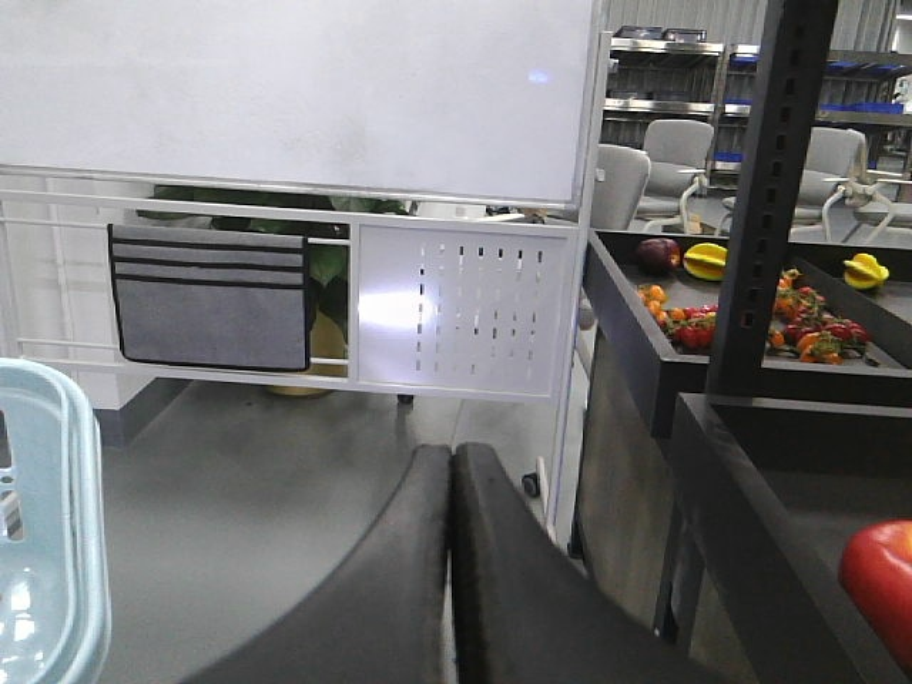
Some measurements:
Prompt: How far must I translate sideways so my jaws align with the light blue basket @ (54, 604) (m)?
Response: 0.207 m to the left.

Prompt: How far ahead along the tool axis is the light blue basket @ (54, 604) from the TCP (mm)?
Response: 196 mm.

